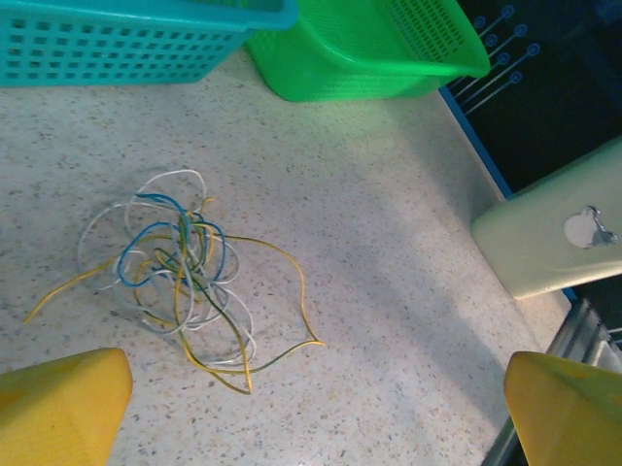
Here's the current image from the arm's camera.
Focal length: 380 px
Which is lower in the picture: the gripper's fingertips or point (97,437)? point (97,437)
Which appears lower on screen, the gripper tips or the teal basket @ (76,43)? the gripper tips
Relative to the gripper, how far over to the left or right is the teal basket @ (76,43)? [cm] left by 14.1 cm
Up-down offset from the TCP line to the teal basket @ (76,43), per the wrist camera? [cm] up by 7.2 cm
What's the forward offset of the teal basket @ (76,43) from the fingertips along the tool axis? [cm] approximately 17.4 cm
